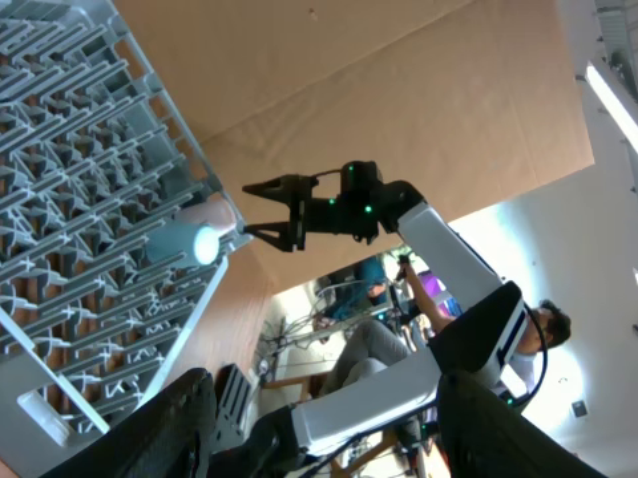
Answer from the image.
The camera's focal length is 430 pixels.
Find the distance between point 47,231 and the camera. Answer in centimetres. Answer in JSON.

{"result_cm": 51}

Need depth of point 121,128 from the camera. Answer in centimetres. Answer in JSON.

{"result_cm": 69}

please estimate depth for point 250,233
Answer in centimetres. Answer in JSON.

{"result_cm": 70}

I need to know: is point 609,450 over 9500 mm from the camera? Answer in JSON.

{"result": false}

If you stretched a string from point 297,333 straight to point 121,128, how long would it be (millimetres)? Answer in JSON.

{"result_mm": 2409}

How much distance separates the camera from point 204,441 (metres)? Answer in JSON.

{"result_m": 0.09}

